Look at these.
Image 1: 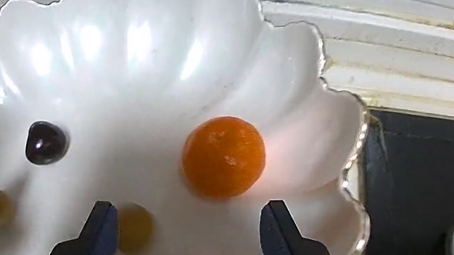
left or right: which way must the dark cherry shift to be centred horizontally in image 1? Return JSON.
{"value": "right"}
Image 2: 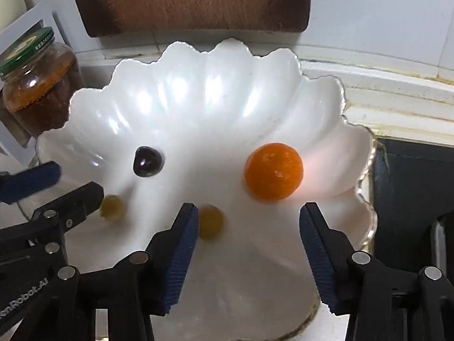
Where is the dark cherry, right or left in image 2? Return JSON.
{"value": "left"}
